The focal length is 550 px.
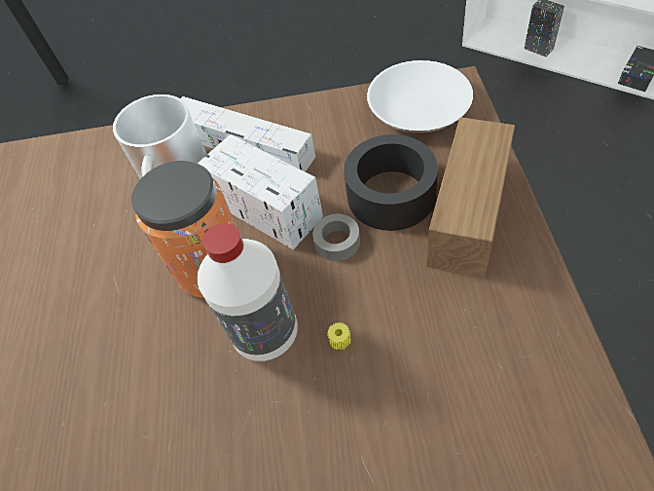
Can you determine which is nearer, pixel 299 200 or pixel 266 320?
pixel 266 320

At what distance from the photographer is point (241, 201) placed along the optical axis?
61.7 centimetres

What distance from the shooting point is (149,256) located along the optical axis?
25.40 inches

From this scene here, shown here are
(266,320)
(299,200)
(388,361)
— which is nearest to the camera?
(266,320)

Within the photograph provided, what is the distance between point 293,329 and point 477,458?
20.9 centimetres

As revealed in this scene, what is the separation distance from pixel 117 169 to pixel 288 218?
0.28 metres

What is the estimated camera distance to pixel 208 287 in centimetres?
46.4

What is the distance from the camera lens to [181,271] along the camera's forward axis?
0.56m

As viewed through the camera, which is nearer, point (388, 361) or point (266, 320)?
point (266, 320)

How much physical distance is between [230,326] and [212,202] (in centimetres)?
11.6

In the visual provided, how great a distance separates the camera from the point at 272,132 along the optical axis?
2.235 ft

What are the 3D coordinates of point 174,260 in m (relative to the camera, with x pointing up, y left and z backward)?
(-0.015, 0.147, -0.541)

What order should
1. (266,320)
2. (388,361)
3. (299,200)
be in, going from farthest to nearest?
(299,200)
(388,361)
(266,320)

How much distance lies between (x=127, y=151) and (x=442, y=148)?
376 mm

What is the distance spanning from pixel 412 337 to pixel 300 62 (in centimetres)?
174.6

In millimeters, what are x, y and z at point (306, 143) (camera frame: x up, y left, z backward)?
(123, 25, -669)

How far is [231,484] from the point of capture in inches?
19.24

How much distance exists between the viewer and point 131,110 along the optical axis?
667 millimetres

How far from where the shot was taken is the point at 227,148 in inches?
24.86

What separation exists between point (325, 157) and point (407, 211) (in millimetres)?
157

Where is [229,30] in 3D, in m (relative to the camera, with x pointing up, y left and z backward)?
(0.874, 0.397, -2.267)

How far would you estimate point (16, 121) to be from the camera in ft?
6.82
